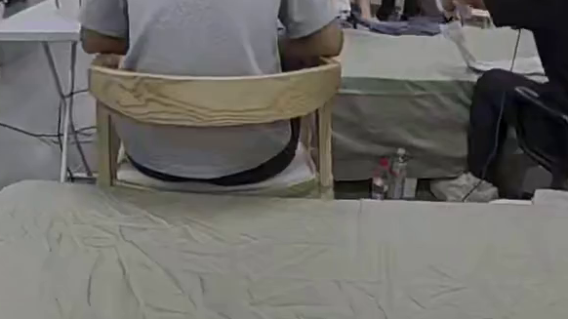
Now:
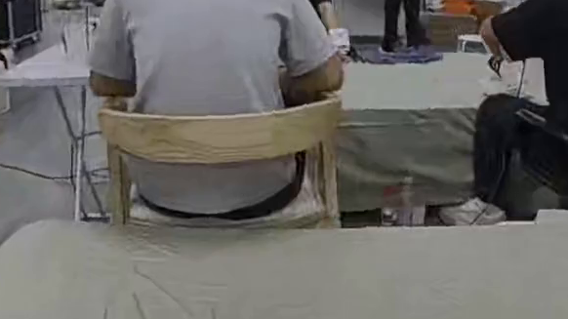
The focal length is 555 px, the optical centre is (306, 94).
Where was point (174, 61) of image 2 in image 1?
[169, 18]
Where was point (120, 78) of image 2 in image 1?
[112, 34]
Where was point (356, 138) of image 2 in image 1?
[352, 106]
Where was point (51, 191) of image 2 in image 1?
[37, 150]
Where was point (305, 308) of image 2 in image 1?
[298, 283]
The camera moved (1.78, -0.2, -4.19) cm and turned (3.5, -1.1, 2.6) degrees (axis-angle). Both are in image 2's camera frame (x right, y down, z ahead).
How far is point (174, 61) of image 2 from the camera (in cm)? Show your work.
In image 1: (169, 18)
Lens distortion: small
With the camera's turn undone = (169, 18) rotated by (-3.5, 1.1, -2.6) degrees = (179, 59)
Disparity in x = 179 - 174 = 5 px, too small to triangulate
Estimated depth ~ 107.8 cm
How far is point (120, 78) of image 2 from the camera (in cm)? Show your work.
In image 1: (112, 34)
Lens distortion: too large to triangulate
Estimated depth ~ 121.7 cm
